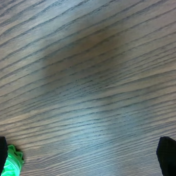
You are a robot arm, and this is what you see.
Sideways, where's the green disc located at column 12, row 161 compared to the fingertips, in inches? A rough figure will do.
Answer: left by 3
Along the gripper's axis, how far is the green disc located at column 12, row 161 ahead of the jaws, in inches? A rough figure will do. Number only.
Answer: 3
